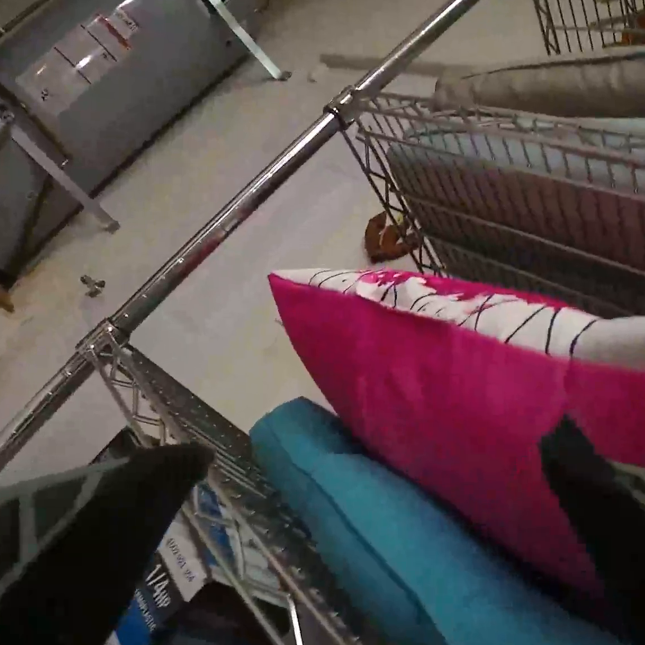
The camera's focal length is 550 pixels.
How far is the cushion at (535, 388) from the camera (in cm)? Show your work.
Physical size ~ 14.8 cm
Edge pixels: (513, 554), (548, 299)
Size in pixels = sqrt((548 - 513)**2 + (554 - 299)**2) = 257 px
Distance from the camera = focal length * physical size / size in pixels = 550 * 14.8 / 257 = 31.7 cm
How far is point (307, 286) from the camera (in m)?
0.496
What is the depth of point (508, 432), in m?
0.279
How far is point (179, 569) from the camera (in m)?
0.355
